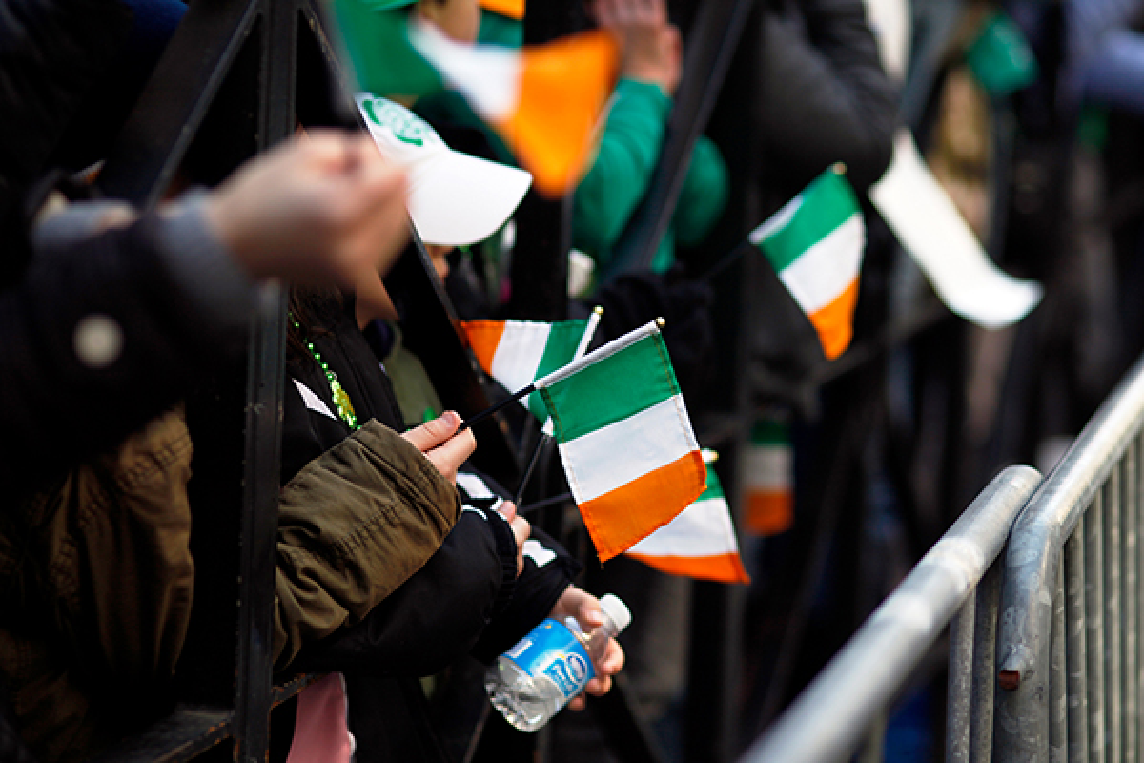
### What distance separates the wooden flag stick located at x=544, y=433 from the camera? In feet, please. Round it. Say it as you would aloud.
six feet

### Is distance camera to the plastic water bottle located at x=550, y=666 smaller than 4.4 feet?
no

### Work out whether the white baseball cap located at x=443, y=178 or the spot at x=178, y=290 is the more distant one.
the white baseball cap located at x=443, y=178

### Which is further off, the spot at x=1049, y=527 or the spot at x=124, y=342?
the spot at x=1049, y=527

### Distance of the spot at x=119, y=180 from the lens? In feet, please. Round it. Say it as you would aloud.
five feet

